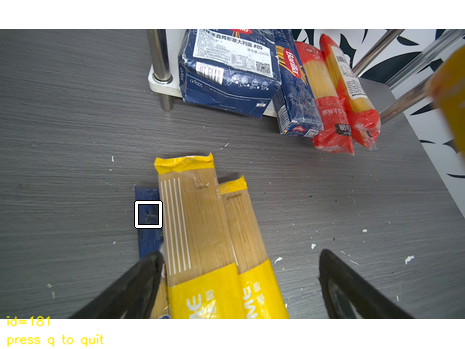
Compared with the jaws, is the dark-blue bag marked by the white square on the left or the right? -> Left
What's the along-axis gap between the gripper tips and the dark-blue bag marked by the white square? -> 0.110 m
